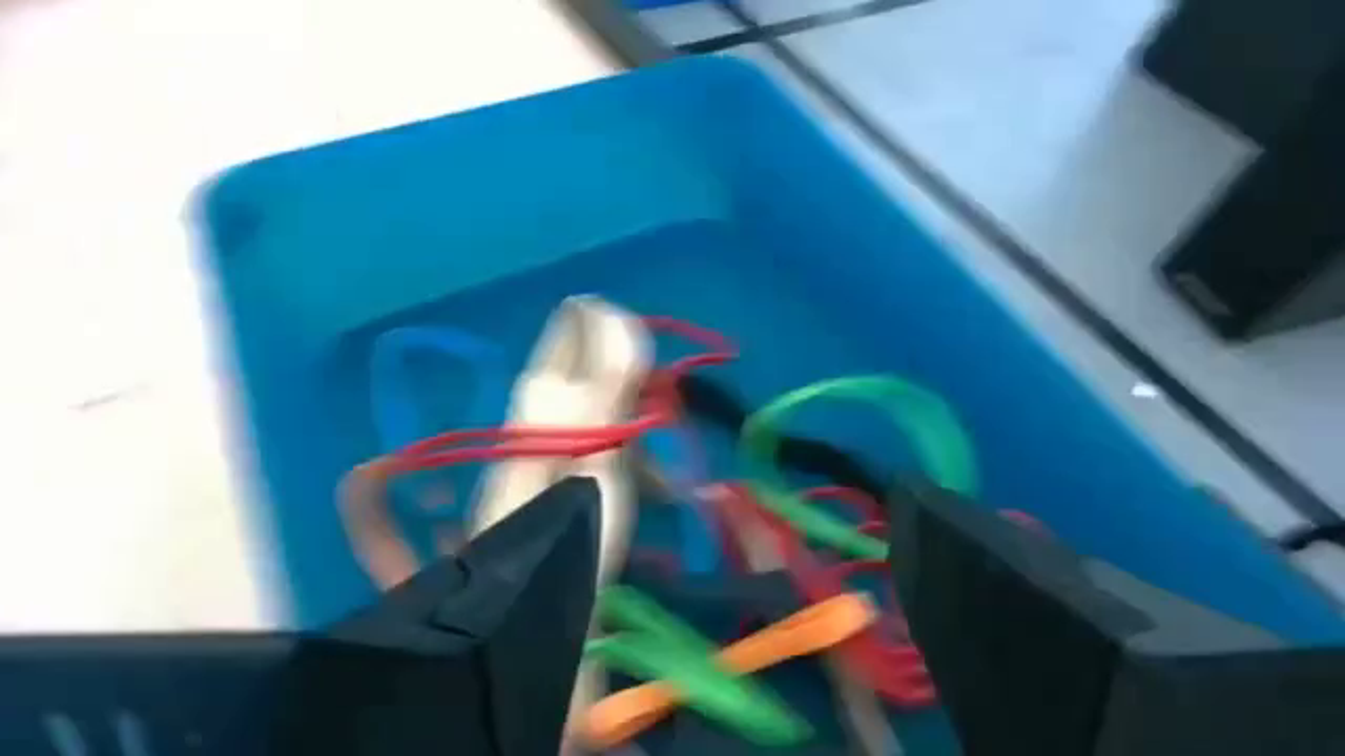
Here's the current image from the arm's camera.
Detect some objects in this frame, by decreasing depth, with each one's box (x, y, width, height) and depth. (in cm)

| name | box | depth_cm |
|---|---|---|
| blue plastic bin | [204, 57, 1141, 586] | 28.1 |
| black plastic part | [677, 374, 212, 128] | 23.5 |
| blue cable | [370, 326, 141, 126] | 23.1 |
| red cable | [389, 317, 349, 158] | 22.2 |
| green cable tie | [740, 376, 237, 183] | 21.6 |
| blue cable | [643, 428, 78, 145] | 20.4 |
| beige plastic object | [471, 296, 183, 426] | 20.4 |
| red cable | [719, 485, 216, 223] | 17.1 |
| green cable tie | [584, 586, 227, 160] | 16.9 |
| orange plastic clip | [580, 592, 296, 158] | 15.7 |

